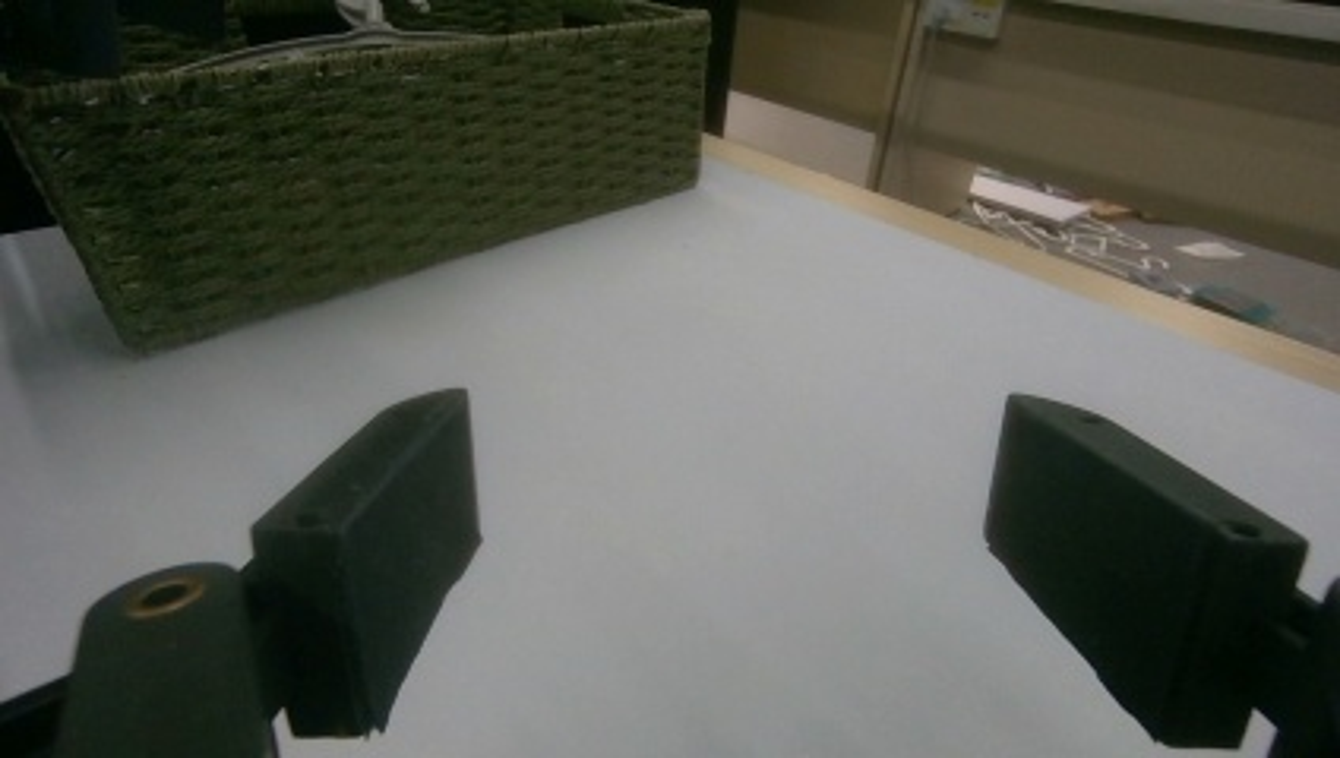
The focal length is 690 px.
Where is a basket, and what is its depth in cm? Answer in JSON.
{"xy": [380, 143], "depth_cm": 35.4}
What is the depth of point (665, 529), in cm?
25.3
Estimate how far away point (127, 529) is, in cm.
24.1
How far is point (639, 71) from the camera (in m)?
0.445
